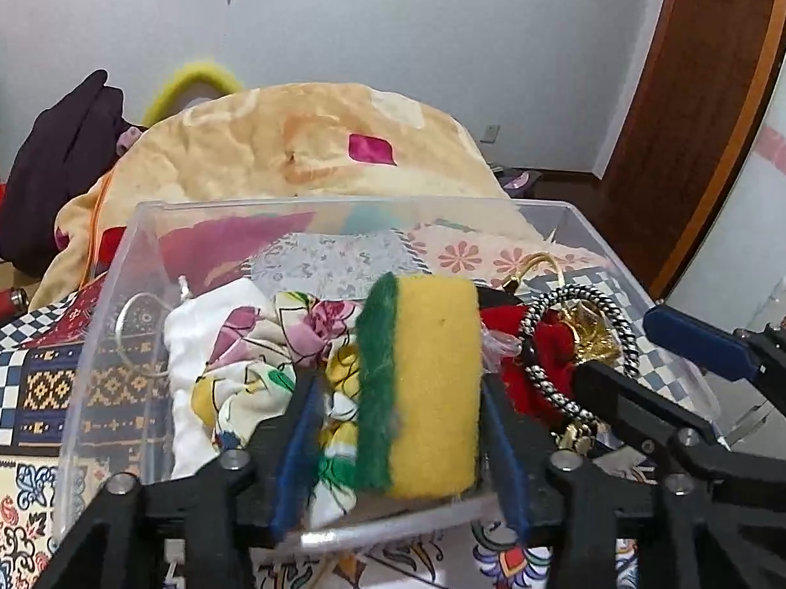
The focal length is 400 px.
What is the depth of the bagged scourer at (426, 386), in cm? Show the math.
Real size: about 3.3 cm
Endpoints: (360, 385), (479, 387)
Size in pixels = sqrt((479 - 360)^2 + (387 - 385)^2) = 119 px
Depth = focal length * real size / size in pixels = 400 * 3.3 / 119 = 11.1 cm
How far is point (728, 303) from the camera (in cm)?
97.8
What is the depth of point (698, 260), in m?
1.102
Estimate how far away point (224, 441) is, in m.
0.099
